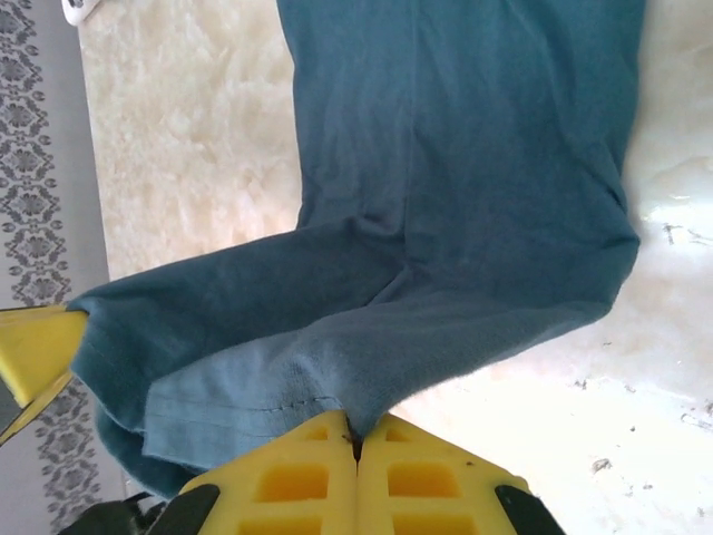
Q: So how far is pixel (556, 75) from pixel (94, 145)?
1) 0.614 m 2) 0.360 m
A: 1) 0.614 m
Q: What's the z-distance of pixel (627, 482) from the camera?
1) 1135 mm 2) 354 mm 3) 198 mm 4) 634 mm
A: 3) 198 mm
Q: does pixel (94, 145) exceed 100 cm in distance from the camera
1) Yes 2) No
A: 2) No
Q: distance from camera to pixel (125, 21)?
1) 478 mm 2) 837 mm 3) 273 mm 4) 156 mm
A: 1) 478 mm
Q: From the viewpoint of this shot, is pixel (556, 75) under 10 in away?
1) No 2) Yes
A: 2) Yes
